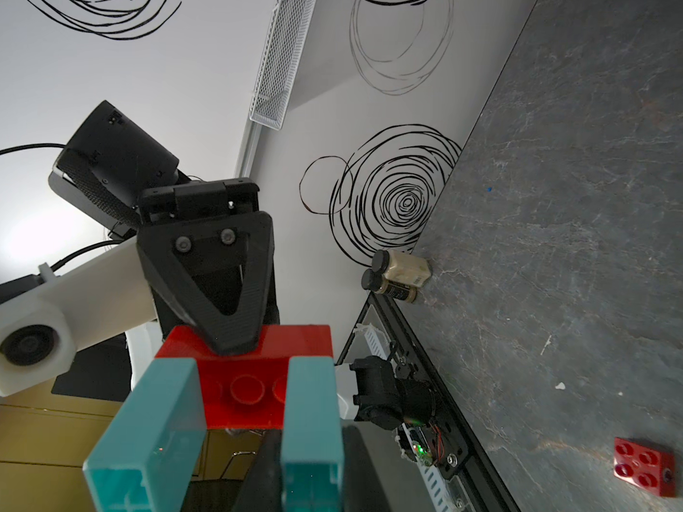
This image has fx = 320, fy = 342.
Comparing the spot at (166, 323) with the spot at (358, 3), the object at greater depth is the spot at (358, 3).
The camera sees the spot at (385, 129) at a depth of 0.661 m.
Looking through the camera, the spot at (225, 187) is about 0.172 m away.
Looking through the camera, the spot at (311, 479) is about 0.074 m away.
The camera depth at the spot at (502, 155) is 0.545 m.
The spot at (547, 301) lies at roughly 0.426 m from the camera.
